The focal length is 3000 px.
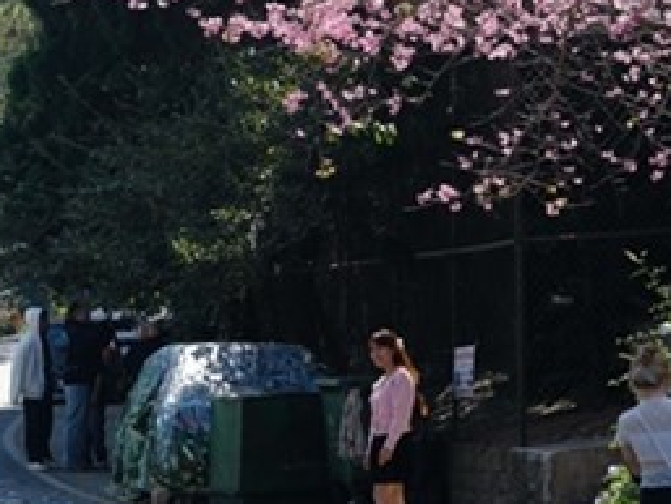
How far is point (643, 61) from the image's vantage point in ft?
64.0

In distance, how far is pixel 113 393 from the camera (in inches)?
1283

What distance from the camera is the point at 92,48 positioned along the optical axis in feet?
114

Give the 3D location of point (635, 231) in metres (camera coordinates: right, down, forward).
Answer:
(2.51, -0.17, 25.11)

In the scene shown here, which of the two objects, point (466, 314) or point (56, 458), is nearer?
point (466, 314)

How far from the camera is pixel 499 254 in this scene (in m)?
24.5

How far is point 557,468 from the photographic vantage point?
874 inches

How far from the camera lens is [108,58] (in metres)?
34.5

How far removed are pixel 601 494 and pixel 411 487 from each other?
2831 mm

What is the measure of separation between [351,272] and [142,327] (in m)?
3.00

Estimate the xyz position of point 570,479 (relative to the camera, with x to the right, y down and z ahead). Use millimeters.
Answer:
(1742, 1683, 22302)

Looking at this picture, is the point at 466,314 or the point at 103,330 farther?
the point at 103,330

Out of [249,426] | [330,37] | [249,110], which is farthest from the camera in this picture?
[249,110]

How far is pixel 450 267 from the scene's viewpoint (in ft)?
86.6

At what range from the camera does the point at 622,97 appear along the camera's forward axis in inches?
836

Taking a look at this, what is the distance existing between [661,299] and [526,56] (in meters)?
2.20

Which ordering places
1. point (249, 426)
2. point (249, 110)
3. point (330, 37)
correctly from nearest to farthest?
point (330, 37) < point (249, 426) < point (249, 110)

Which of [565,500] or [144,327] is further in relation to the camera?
[144,327]

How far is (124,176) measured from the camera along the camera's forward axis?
30872 millimetres

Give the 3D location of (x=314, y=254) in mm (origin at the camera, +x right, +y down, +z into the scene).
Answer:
(-214, 27, 30833)

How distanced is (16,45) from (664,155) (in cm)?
4255

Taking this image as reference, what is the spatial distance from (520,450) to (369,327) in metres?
7.05

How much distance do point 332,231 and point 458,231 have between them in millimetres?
3503
